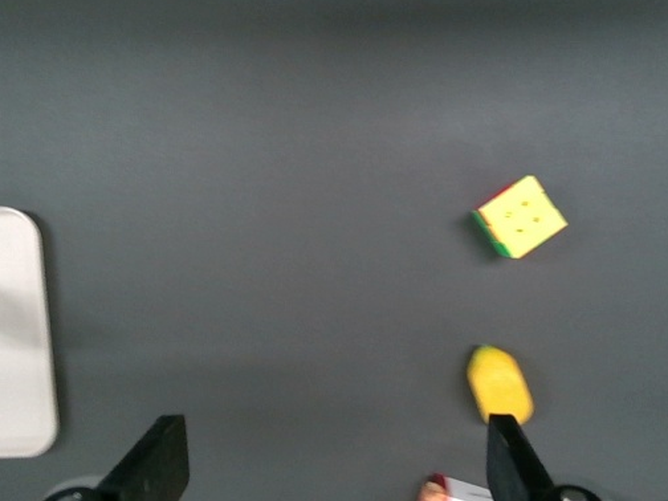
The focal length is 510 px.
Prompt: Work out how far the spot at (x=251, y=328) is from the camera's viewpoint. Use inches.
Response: Around 21.5 inches.

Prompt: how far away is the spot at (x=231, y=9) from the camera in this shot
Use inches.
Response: Looks like 20.8 inches.

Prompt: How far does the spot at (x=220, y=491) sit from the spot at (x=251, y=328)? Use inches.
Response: About 7.2 inches.

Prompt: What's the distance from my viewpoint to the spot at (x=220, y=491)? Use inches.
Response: 22.0 inches, roughly.

